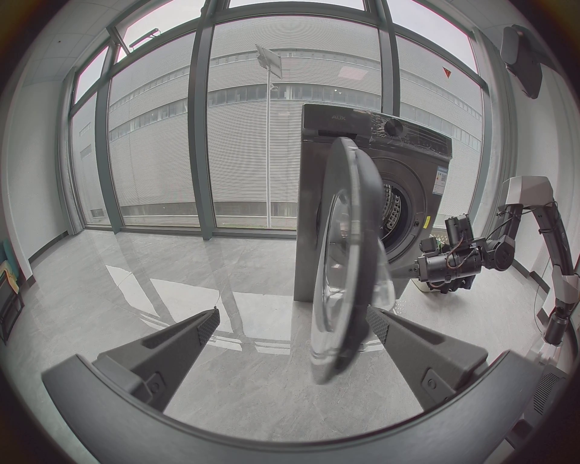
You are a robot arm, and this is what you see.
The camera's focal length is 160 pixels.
distance camera the spot at pixel (317,236)
Answer:
About 57.5 cm.
Would the spot at pixel (259,257) be more than 70 cm from the camera in this shot?
Answer:
yes
Work out how far the spot at pixel (225,172) is from the spot at pixel (358,97).
Answer:
About 121.7 cm.
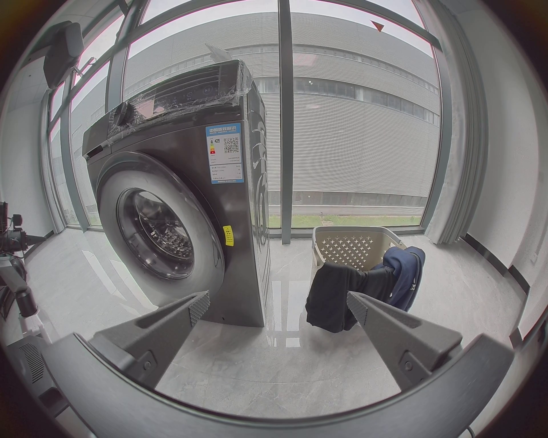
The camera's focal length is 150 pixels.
distance camera the basket seen at (354,246)
Answer:
About 65.0 cm.
Would the spot at pixel (213,150) be more than 55 cm from the camera in this shot?
Answer:
no
Work out how far the spot at pixel (333,99) is from the basket seen at (354,246).
Answer:
About 94.8 cm.
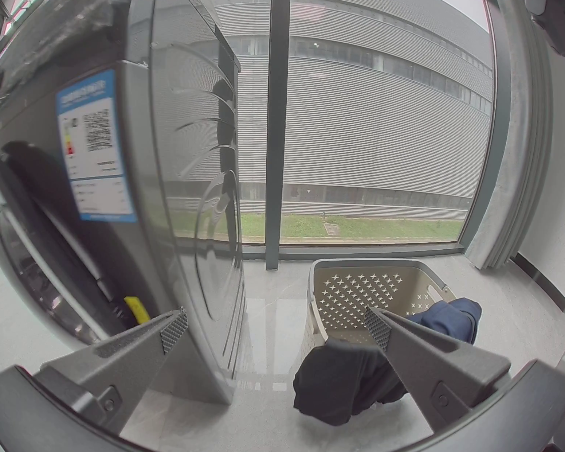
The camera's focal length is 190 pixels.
distance camera the black garment seen at (338,381)
Answer:
About 29.0 cm.
Would the washing machine seen at (140,155) be more than 20 cm from the camera in this shot?
Answer:
no
Work out how far the washing machine seen at (140,155) is from the basket seen at (359,288).
Answer:
About 60.3 cm.
